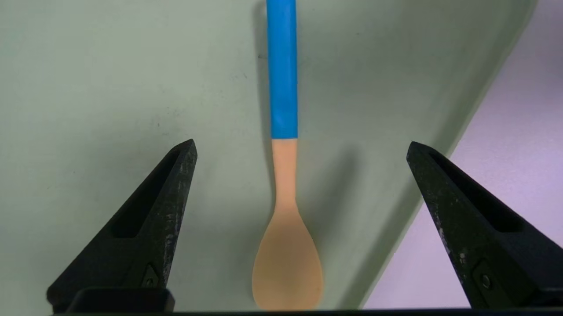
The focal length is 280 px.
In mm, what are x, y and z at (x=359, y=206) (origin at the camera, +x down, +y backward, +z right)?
(27, -161, 44)

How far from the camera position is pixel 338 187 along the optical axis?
0.160m

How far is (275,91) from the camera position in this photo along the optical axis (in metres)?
0.137

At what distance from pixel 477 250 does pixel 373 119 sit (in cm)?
9.0

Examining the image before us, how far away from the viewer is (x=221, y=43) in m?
0.150

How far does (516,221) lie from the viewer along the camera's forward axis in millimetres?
78

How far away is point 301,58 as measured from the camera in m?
0.151

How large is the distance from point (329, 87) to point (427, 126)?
0.192 feet

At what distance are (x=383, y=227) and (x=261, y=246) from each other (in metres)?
0.070

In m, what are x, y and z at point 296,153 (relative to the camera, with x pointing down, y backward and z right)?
(-0.003, -0.147, 0.008)

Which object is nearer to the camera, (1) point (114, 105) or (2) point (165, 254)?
(2) point (165, 254)

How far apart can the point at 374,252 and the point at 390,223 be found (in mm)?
19

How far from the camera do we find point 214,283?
0.544 ft

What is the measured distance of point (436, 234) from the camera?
164 millimetres

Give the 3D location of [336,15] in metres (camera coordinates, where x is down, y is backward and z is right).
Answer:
(-0.076, -0.149, 0.029)

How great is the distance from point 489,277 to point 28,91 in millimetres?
219

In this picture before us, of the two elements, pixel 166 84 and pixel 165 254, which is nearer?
pixel 165 254

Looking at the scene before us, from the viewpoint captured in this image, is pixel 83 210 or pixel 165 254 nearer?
pixel 165 254

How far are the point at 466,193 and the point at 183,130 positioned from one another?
0.437 feet

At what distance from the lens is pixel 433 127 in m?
0.156

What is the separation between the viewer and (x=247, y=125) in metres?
0.155
